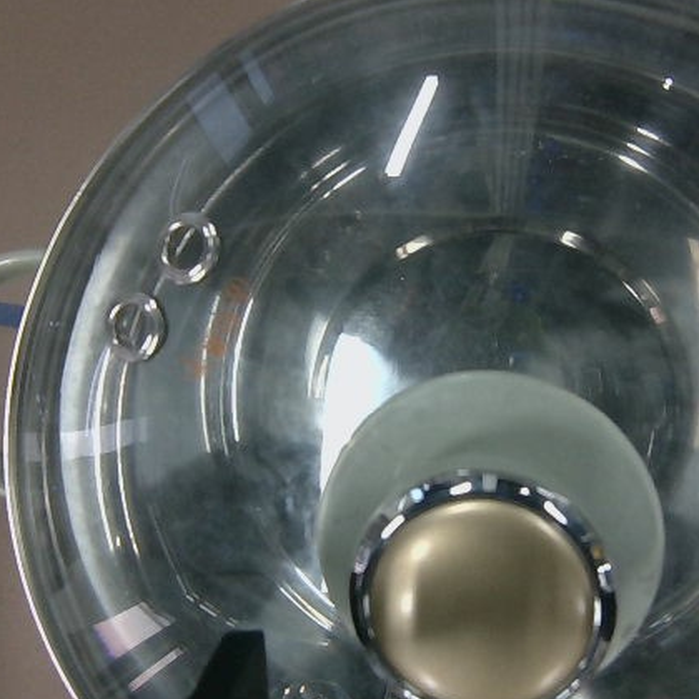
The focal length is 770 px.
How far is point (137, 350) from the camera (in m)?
0.201
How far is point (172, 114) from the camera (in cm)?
17.9
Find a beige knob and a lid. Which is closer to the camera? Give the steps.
Beige knob: pixel (485, 591), depth ≈ 12.2 cm
Lid: pixel (584, 177), depth ≈ 23.9 cm
Comparison: 12.2 < 23.9
Closer to the camera: beige knob
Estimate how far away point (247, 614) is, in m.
0.224
